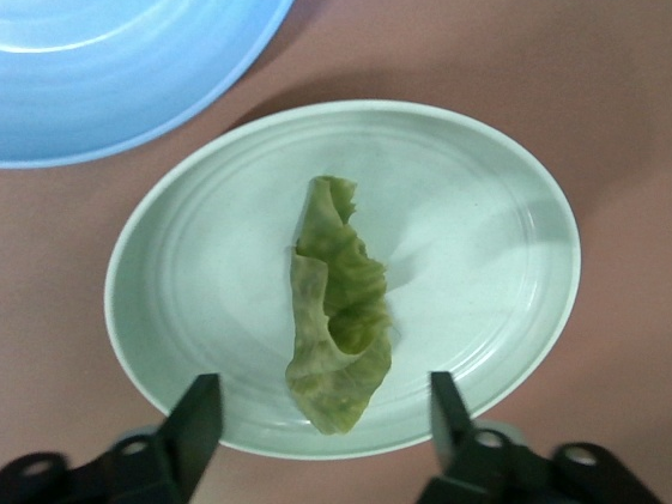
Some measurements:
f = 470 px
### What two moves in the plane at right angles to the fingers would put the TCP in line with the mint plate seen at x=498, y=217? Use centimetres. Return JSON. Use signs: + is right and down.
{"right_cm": 6.8, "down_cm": -5.7}

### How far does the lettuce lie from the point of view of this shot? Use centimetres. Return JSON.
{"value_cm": 19.3}

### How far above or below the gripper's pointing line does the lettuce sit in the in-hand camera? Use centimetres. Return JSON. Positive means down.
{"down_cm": -1.9}

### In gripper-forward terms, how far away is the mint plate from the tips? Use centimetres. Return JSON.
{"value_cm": 3.0}

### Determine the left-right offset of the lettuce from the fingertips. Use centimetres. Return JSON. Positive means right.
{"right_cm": 0.3}

